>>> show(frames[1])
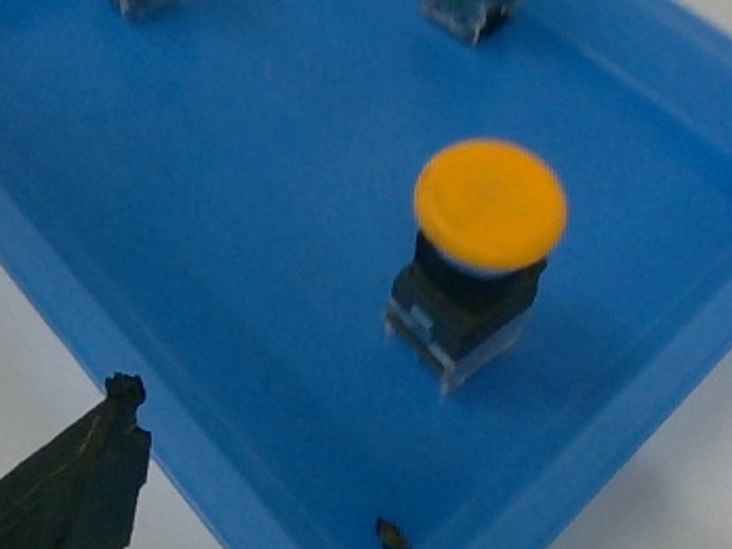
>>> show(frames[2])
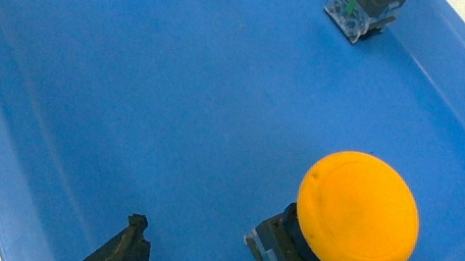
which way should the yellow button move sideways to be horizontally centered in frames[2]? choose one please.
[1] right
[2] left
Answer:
2
